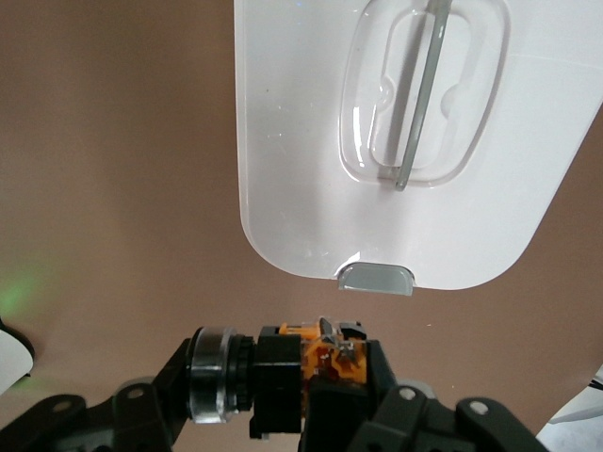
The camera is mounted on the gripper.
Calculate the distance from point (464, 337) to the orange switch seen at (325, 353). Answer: 0.498 m.
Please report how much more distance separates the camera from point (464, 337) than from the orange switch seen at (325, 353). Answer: 0.422 m.
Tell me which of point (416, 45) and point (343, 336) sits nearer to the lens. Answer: Point (343, 336).
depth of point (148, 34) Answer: 0.358 m.
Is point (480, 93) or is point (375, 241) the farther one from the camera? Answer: Point (375, 241).
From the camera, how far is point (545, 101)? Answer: 0.233 m.
